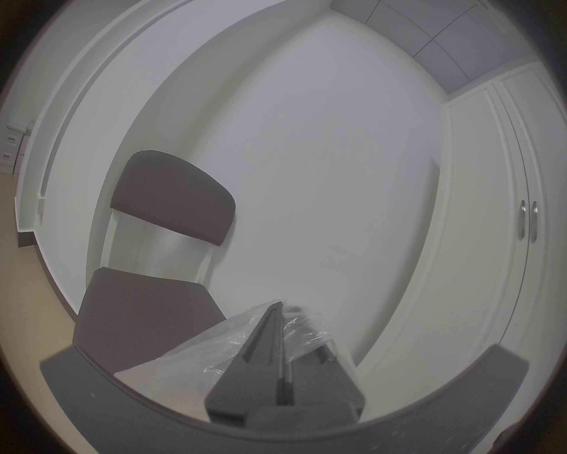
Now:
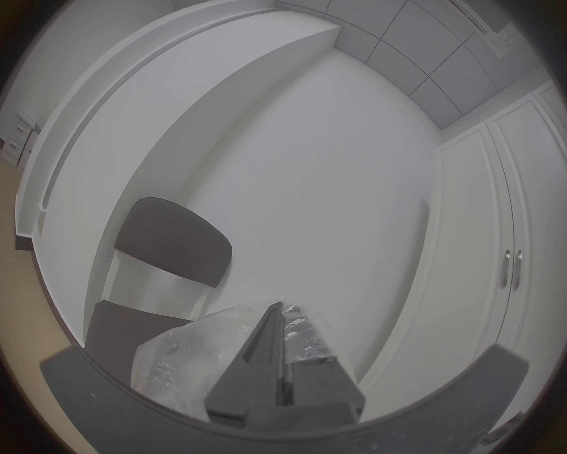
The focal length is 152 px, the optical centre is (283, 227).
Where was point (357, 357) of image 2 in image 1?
[368, 320]
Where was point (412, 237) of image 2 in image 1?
[422, 197]
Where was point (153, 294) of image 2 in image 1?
[157, 261]
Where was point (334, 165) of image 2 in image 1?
[339, 118]
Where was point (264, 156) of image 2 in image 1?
[265, 110]
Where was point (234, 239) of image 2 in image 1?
[236, 196]
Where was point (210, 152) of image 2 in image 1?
[207, 110]
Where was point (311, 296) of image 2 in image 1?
[320, 252]
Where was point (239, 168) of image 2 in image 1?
[238, 123]
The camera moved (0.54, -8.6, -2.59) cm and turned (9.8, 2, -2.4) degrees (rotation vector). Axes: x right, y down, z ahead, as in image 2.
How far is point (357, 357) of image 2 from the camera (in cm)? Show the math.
Same point in image 1: (368, 320)
Lens distortion: too large to triangulate
Depth ≈ 63.7 cm
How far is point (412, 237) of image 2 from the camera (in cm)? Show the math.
Same point in image 1: (422, 197)
Lens distortion: too large to triangulate
Depth ≈ 77.7 cm
